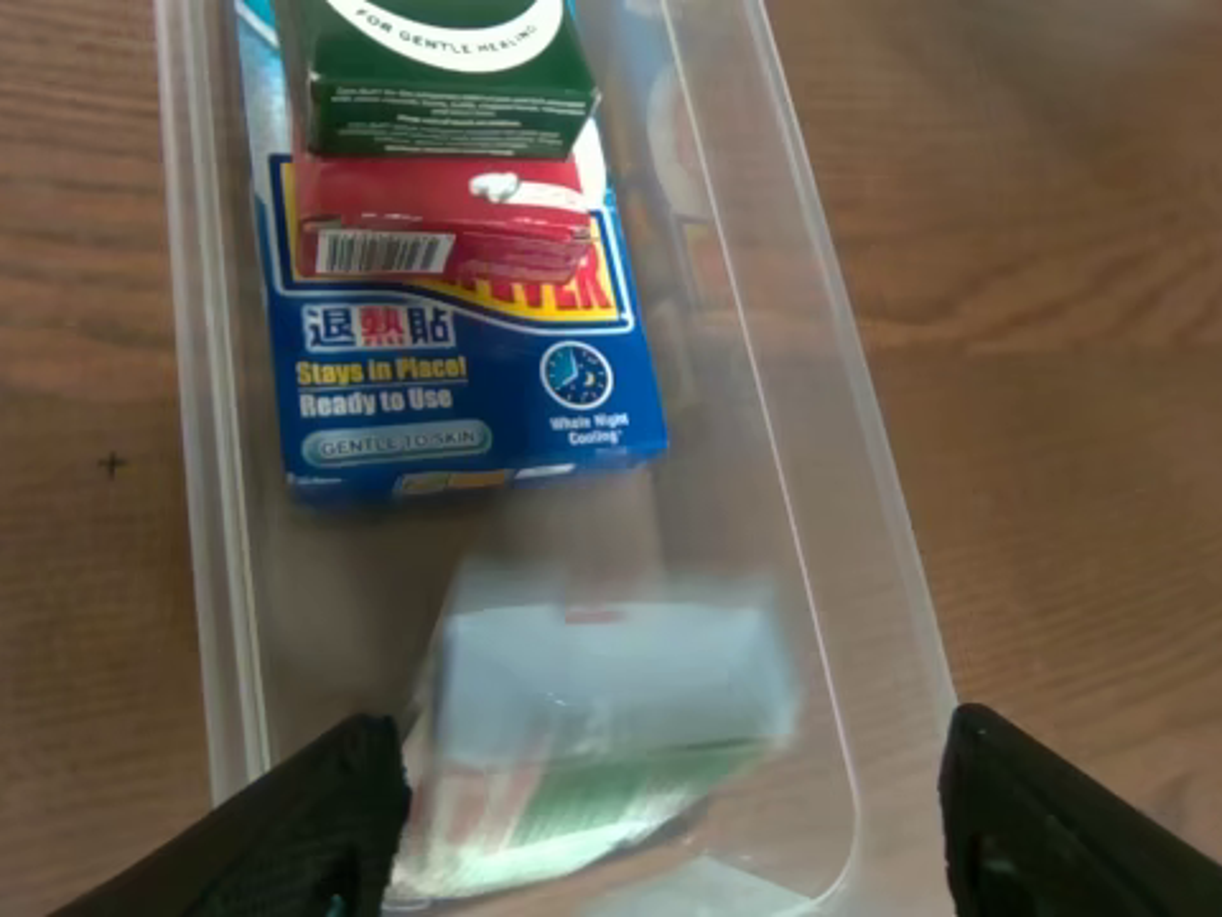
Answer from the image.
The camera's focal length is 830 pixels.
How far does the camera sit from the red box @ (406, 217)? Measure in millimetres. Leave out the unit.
188
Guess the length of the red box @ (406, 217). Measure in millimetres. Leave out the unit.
67
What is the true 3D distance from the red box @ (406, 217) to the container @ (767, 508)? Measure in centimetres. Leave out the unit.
15.0
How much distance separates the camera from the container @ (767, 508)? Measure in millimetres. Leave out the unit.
280
